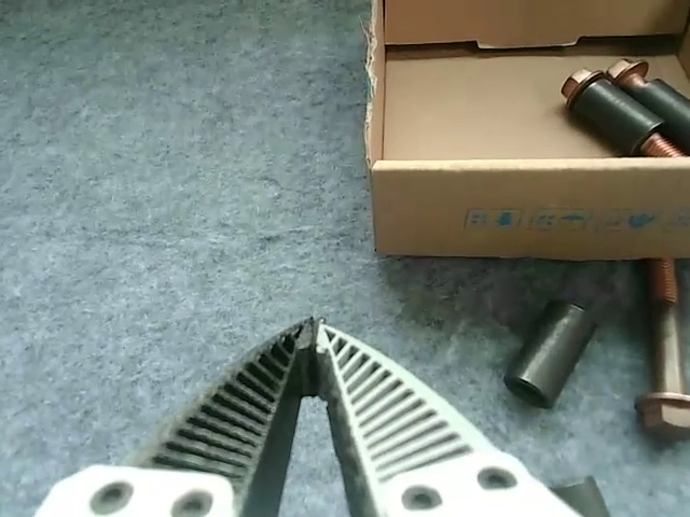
Give the 3D distance separating the spot at (529, 181) and the spot at (571, 63). (Unit: centimetres) Answer in a sentence. My estimate is 13.6 centimeters.
How far away does the spot at (284, 162) sit from the point where this was shot? (Unit: centimetres) Tell me briefly. Somewhere near 24.0 centimeters.
Tell me how far into the scene the spot at (244, 24) sits, measured from the camera. (Unit: centimetres) Tell me briefly. About 30.0 centimeters from the camera.
Going by depth from the camera, is the spot at (32, 394) the nearer one relative to the spot at (571, 63)? Yes or no? Yes.
Is the spot at (529, 181) further away from the camera than the spot at (239, 306)? Yes or no? No.
does the camera sit more than 10 centimeters from the spot at (266, 251)
Yes or no? Yes.
